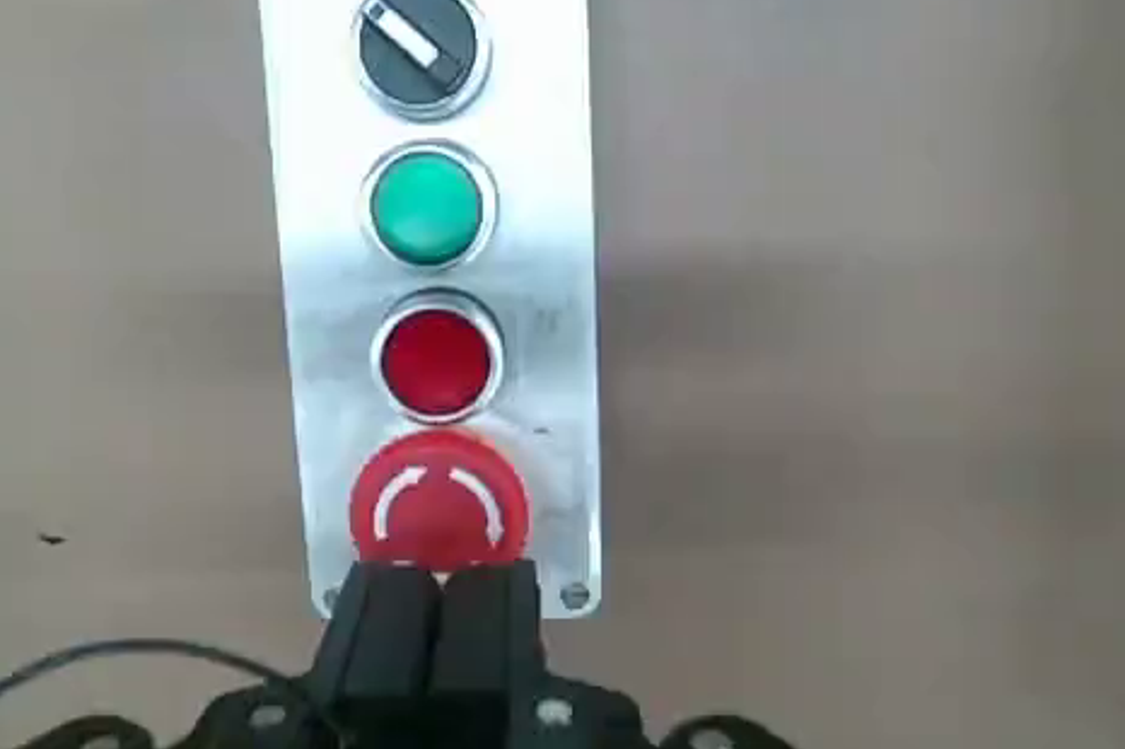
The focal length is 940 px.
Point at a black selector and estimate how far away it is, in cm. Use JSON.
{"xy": [416, 25], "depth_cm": 18.7}
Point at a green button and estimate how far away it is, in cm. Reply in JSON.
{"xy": [428, 211], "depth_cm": 19.8}
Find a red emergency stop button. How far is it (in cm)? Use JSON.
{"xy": [438, 503], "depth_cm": 19.9}
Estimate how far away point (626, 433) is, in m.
0.28
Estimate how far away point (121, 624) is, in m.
0.30
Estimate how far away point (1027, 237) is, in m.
0.27
